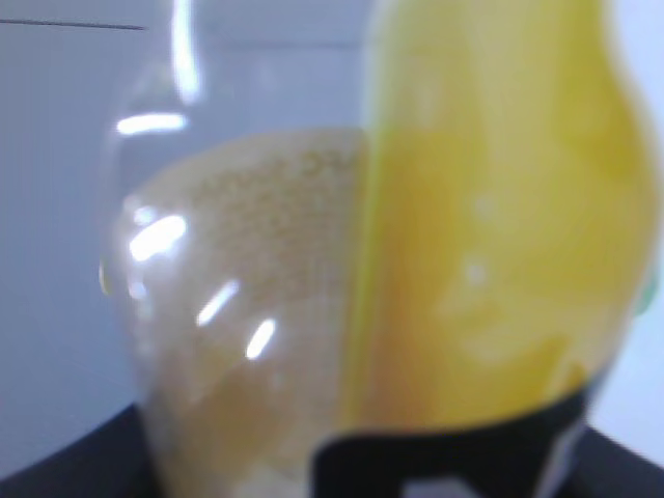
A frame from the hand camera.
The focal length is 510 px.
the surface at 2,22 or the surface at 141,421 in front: The surface at 141,421
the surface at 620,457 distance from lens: 0.071m
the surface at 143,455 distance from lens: 0.070m
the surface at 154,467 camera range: 0.069m
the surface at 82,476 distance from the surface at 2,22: 0.297m
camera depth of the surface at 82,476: 0.065m
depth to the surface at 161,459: 0.072m
